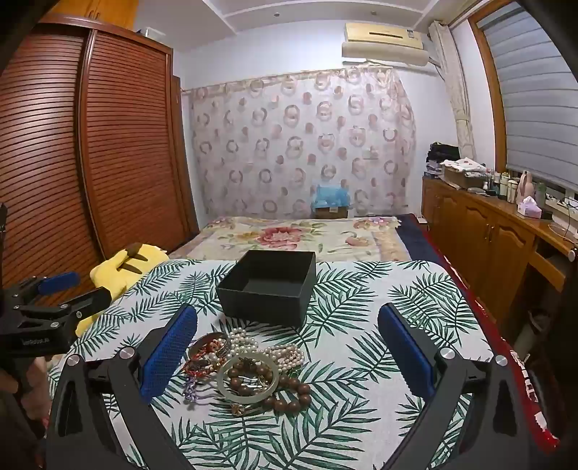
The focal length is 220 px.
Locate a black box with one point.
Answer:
[267, 289]

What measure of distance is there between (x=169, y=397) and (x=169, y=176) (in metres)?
1.352

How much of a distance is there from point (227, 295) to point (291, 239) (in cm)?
99.9

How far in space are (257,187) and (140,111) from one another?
1463mm

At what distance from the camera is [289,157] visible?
208.1 centimetres

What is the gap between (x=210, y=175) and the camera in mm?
2246

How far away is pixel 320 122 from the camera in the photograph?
190.3cm

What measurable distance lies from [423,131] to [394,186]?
68.8 centimetres

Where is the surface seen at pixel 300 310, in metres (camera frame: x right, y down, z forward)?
(0.016, 0.088, 0.286)

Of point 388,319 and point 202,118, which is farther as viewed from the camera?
point 202,118

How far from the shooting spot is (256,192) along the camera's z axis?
7.411ft

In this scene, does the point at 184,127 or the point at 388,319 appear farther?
the point at 184,127

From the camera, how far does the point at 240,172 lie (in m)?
2.192

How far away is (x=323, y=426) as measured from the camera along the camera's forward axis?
6.43 inches

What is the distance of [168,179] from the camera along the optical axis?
1.223m

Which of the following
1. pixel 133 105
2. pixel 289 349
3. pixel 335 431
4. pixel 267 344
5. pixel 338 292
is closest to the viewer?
pixel 335 431

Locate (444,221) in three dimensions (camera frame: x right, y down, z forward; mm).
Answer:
(1336, -190, 1556)

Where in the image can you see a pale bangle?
(222,376)

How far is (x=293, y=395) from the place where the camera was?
0.203 metres

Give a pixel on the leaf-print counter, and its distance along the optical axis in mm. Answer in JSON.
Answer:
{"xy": [361, 361], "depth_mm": 233}
